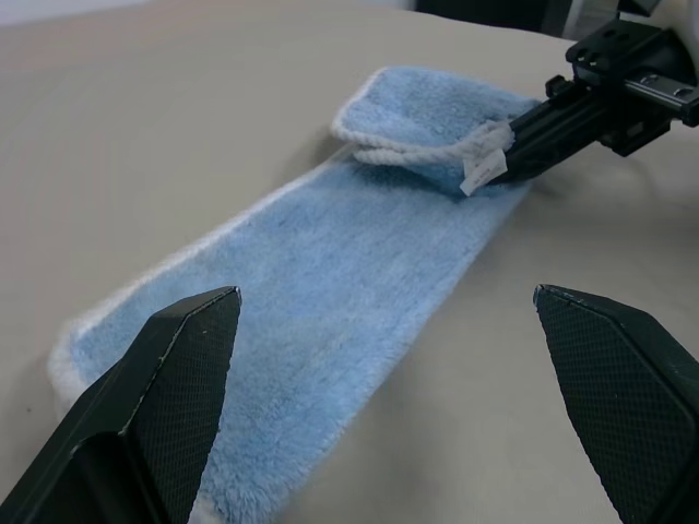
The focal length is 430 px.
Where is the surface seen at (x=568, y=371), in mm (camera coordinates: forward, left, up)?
(89, -46, -23)

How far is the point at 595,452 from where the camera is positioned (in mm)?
78

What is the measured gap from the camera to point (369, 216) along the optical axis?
216 millimetres

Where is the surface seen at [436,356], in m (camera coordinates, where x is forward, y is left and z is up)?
(0.162, -0.032, -0.035)

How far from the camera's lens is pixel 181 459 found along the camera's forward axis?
70mm

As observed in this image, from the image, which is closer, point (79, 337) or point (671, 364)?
point (671, 364)

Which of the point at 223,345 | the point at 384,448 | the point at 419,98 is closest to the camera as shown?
the point at 223,345

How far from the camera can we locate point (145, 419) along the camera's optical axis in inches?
2.37

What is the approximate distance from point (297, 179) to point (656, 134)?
0.620 feet

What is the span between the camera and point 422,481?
0.129 metres

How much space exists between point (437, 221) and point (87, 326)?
160mm

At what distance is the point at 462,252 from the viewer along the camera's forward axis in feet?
0.668

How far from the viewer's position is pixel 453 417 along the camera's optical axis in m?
0.144

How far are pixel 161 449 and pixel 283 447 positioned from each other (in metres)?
0.071

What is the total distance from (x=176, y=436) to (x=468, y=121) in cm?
25.1

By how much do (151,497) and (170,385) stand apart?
0.016 metres

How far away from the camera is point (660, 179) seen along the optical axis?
264 millimetres

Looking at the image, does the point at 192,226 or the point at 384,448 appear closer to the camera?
the point at 384,448

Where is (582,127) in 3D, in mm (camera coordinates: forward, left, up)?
(216, -118, 69)

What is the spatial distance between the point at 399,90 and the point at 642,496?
0.887ft

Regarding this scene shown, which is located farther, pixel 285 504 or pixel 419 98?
pixel 419 98

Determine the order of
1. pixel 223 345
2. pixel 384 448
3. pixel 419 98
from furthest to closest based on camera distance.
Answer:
pixel 419 98, pixel 384 448, pixel 223 345

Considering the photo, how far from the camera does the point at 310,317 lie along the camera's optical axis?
0.543 feet
